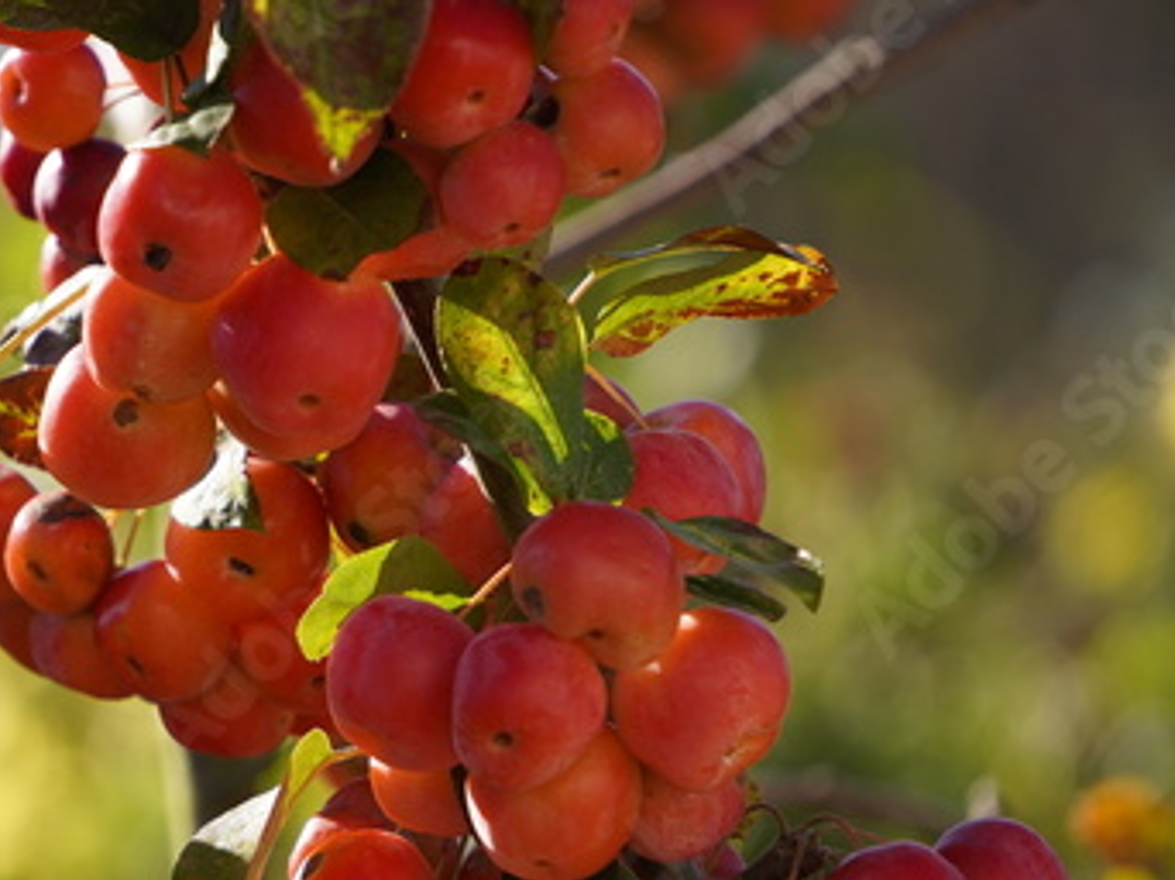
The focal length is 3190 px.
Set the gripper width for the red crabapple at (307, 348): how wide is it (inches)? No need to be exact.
1
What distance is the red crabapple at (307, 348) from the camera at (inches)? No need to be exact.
16
